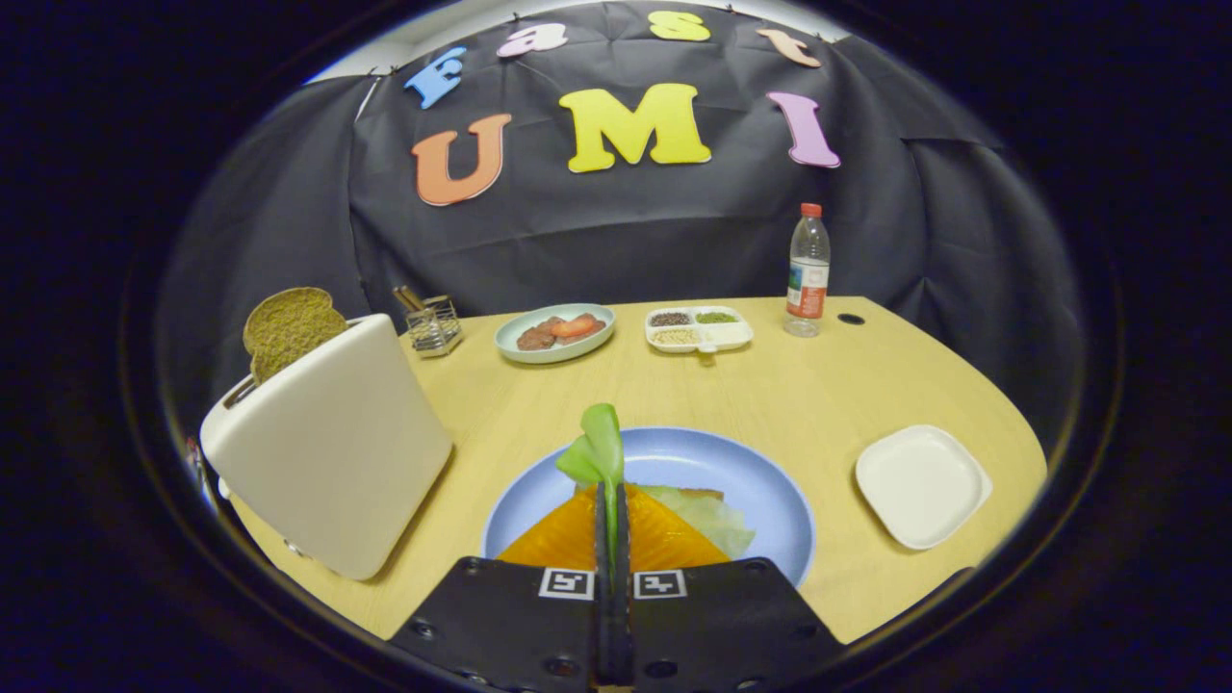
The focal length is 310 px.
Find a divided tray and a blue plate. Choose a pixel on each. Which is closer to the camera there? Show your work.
Divided tray: at (699, 330), depth ≈ 46.5 cm
Blue plate: at (770, 481), depth ≈ 17.8 cm
Depths: 17.8 < 46.5
Closer: blue plate
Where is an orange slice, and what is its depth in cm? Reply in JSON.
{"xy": [664, 544], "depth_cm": 8.6}
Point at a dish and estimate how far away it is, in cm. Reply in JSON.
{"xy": [553, 333], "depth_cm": 50.4}
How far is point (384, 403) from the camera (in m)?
0.176
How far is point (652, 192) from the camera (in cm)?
64.3
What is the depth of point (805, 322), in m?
0.431
